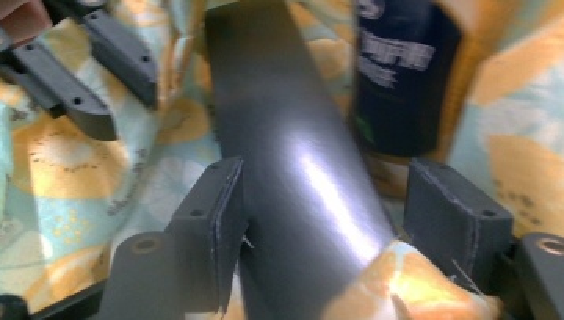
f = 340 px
[request] From this vantage point, how far off is the point at (442, 250)?
[reply] 0.077 m
[request] The point at (365, 109) nearer to the lens than the point at (177, 11)? Return a boolean.
[reply] true
[request] Please tell me the depth of the point at (90, 171) as seen from the camera.
[reply] 0.153 m
[request] what is distance of the point at (74, 69) to the camera
[reply] 0.143 m
